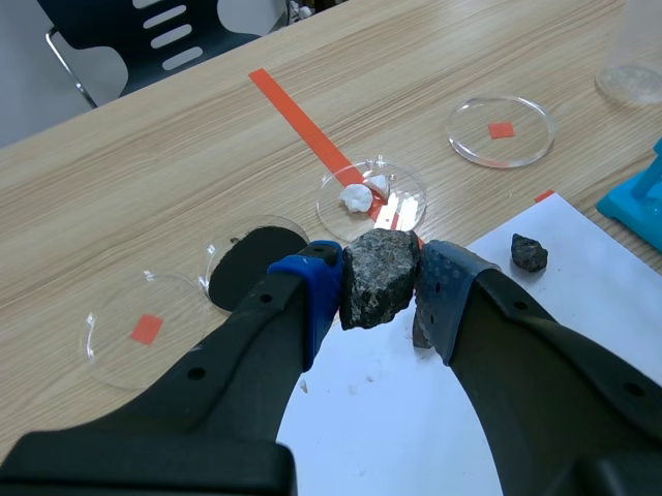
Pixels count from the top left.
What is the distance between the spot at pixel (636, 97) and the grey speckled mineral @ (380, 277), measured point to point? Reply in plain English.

Close to 38.9 cm.

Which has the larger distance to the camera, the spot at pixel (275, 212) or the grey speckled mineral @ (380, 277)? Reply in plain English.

That would be the spot at pixel (275, 212).

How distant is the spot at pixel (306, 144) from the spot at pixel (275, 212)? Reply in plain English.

I'd say 8.6 cm.

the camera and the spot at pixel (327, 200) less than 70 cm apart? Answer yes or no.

yes

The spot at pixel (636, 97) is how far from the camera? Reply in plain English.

The depth is 36.9 cm.

